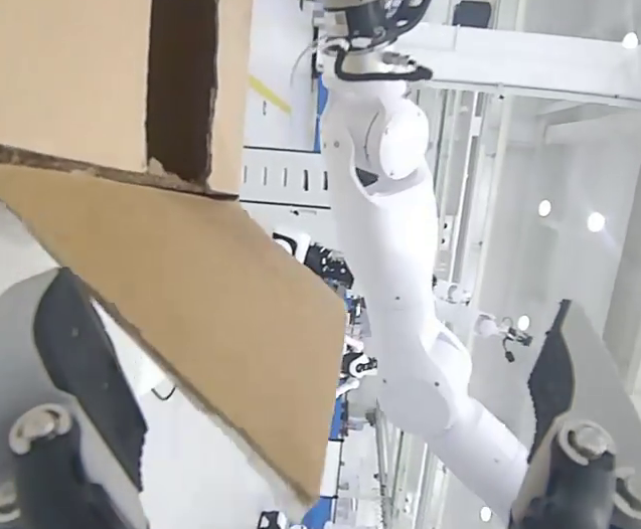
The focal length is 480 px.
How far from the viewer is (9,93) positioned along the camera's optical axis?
12.8 centimetres

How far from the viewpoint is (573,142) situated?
6830mm

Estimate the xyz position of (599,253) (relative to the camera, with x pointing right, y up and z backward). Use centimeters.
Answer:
(404.1, 15.0, -690.5)

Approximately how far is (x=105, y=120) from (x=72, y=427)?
13.8cm

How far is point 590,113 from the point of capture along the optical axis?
6.965 meters

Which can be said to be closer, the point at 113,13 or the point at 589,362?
the point at 589,362

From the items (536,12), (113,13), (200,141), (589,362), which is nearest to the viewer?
(589,362)

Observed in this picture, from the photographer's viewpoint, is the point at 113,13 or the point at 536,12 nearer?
the point at 113,13

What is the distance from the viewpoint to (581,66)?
5.983m

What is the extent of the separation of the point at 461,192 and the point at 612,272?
2.450 meters

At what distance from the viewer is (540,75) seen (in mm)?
6086

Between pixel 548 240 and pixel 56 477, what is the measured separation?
7914 millimetres

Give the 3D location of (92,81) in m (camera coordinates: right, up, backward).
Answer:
(-0.079, 0.064, -0.167)

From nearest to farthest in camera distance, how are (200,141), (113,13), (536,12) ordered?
(113,13) → (200,141) → (536,12)

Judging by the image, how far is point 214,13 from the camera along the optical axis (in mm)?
304

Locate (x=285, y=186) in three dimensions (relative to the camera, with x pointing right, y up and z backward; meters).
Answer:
(-0.236, 0.530, -3.304)

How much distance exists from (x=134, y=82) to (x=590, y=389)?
195 millimetres

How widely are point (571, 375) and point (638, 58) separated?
290.28 inches

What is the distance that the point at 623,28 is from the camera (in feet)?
20.093

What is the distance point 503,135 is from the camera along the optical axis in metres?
6.927

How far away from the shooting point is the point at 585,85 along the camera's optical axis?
603.1 cm
